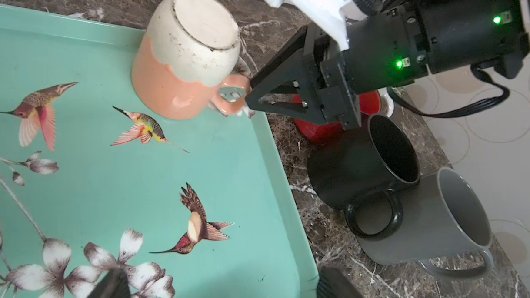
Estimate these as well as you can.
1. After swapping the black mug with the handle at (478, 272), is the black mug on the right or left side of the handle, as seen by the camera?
Right.
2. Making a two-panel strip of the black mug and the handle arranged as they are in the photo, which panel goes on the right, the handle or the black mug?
The handle.
